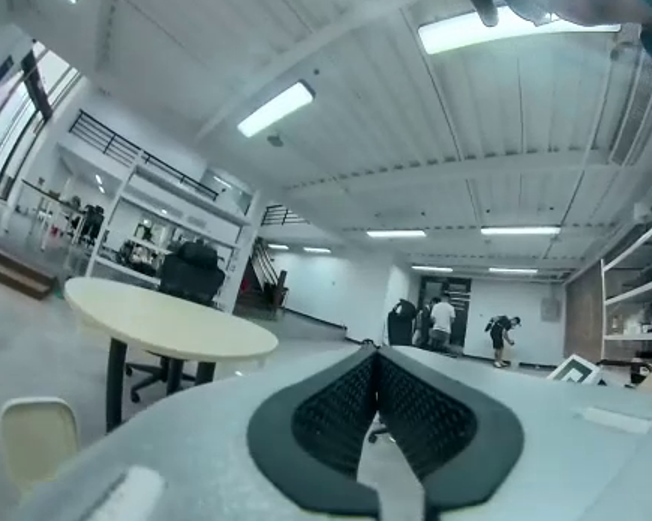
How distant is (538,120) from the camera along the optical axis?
4.142ft

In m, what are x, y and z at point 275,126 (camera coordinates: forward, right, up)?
(2.699, -0.724, 1.730)

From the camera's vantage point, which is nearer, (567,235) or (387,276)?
(567,235)

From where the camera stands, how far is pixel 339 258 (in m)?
6.493

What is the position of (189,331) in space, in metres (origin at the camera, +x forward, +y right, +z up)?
(0.849, -0.539, -0.283)

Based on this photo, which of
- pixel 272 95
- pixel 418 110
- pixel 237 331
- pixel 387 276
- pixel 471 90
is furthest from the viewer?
pixel 387 276

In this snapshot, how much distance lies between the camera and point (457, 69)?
122.6cm

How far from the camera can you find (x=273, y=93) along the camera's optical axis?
212.5cm

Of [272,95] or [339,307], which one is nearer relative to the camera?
[272,95]

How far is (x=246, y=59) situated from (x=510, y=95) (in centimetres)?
248.8

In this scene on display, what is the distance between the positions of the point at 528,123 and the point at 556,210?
1.902 m

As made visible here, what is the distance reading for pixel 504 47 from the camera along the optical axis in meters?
0.868

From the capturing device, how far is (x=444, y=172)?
7.665ft

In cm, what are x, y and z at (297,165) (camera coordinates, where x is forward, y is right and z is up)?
(351.0, -49.6, 152.6)

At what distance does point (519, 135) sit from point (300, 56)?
2.202 meters

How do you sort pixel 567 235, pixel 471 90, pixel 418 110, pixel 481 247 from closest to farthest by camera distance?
pixel 471 90 < pixel 418 110 < pixel 567 235 < pixel 481 247

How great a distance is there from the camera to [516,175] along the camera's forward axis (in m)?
2.046

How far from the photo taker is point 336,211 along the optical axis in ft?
16.108

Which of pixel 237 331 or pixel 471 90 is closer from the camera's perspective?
pixel 237 331

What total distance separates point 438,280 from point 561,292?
12.168 ft

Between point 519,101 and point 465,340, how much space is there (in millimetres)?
6409

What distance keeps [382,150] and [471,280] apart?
17.732ft

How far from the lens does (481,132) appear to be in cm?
171.7
